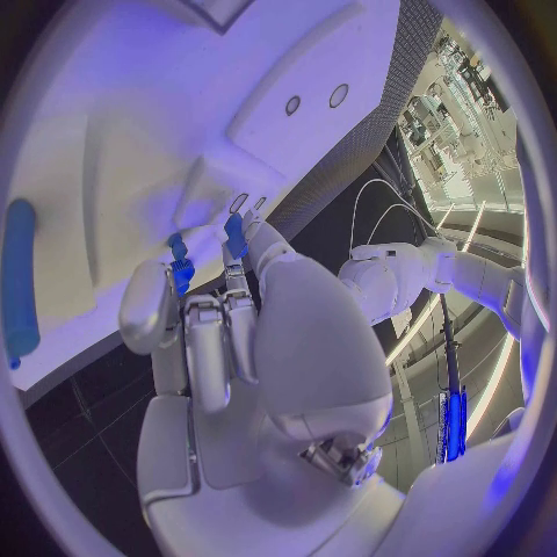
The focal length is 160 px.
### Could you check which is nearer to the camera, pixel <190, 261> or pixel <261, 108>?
pixel <261, 108>

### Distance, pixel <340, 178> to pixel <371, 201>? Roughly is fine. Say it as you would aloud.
thirty-six centimetres

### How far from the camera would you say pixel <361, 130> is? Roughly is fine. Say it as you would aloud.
eighteen centimetres

